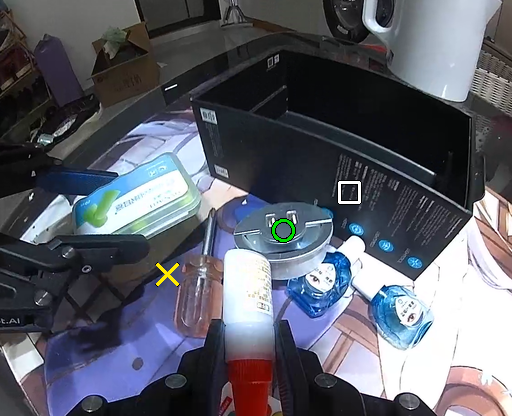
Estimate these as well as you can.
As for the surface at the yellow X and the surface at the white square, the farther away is the surface at the yellow X.
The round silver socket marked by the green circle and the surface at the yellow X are 8.3cm apart.
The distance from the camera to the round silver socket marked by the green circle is 15.9cm.
